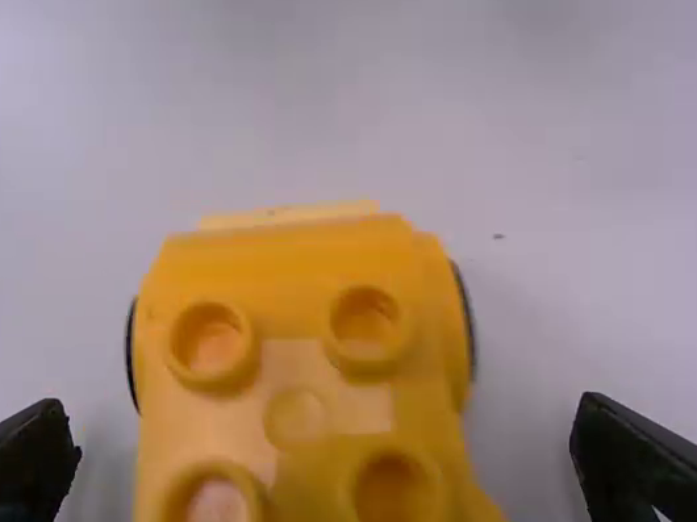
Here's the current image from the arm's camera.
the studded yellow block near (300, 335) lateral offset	0.3 cm left
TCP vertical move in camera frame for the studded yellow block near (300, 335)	Up
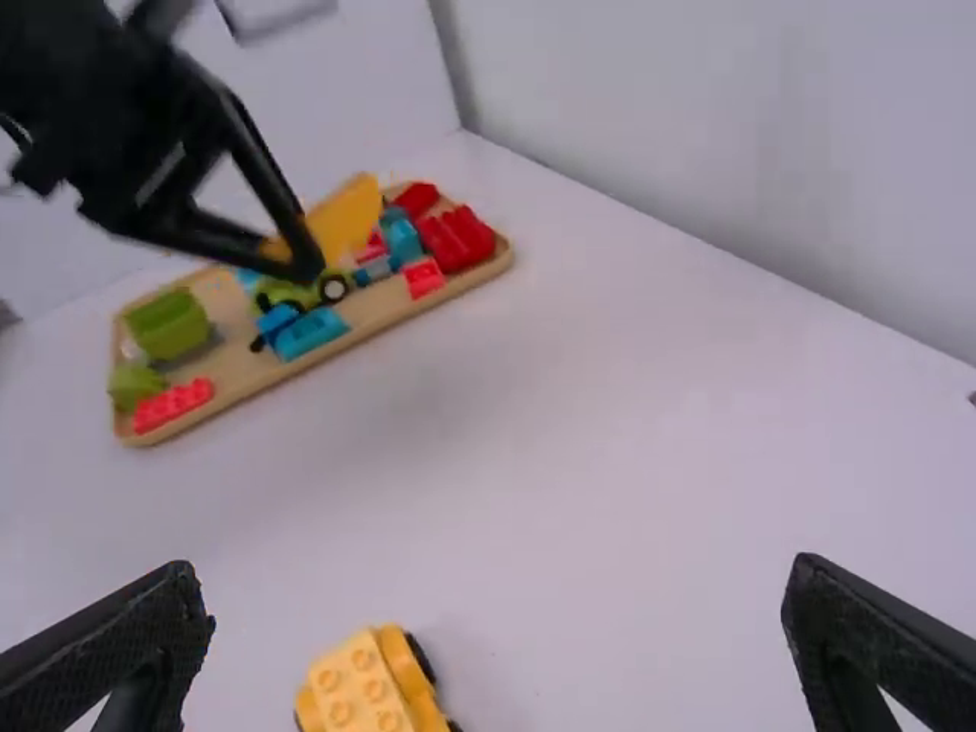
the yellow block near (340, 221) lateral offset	6.9 cm left
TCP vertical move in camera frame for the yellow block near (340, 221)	Up
